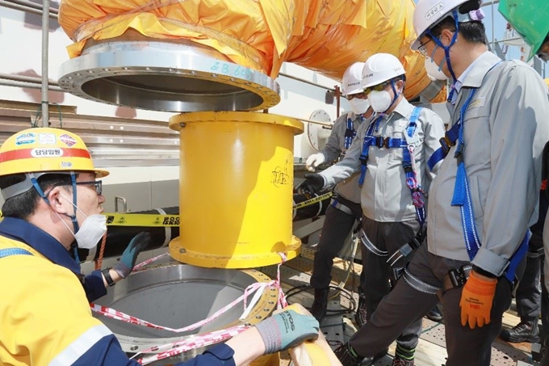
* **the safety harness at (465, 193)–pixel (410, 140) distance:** 2.4 ft
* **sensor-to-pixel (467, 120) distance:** 5.7 ft
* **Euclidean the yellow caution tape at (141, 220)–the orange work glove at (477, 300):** 5.5 ft
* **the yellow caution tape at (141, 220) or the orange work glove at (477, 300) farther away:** the yellow caution tape
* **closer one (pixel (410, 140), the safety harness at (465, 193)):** the safety harness at (465, 193)
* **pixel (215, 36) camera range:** 5.1 ft
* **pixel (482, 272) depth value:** 5.2 ft
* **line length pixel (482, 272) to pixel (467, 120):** 1.8 ft
